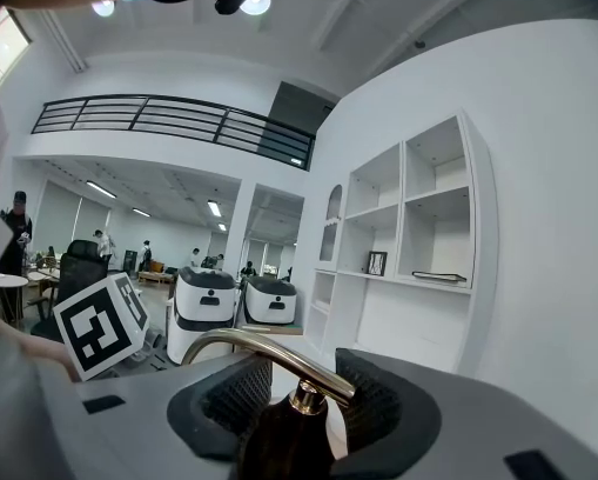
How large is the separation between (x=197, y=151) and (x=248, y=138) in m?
0.856

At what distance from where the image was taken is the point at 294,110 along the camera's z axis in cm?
370.5

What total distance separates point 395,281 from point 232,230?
2.111m

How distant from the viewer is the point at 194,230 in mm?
5652

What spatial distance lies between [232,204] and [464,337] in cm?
423.0

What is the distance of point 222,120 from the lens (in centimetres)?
252.4

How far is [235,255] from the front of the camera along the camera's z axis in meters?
2.253

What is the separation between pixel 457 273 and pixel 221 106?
365.4 cm

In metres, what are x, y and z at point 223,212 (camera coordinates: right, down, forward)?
(-1.905, -0.724, 4.364)

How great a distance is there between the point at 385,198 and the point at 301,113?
12.575ft

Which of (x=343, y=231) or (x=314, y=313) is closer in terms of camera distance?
(x=343, y=231)

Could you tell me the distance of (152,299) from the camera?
382.4 cm

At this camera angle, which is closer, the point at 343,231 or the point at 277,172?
the point at 343,231

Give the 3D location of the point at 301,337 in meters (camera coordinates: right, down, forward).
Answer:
(0.012, 0.684, 1.139)

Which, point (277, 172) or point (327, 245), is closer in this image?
point (327, 245)

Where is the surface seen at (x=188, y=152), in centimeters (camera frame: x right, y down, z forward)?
(-154.5, -125.8, 220.0)

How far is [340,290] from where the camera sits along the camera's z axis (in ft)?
3.165

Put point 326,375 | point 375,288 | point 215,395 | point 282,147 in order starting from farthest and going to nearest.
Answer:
point 282,147 → point 375,288 → point 326,375 → point 215,395

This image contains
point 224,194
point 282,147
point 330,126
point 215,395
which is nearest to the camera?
point 215,395

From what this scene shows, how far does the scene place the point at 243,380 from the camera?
0.246 feet

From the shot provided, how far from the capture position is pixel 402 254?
60.8 cm

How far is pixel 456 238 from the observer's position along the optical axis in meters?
0.593

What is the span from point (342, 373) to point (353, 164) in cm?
173.0
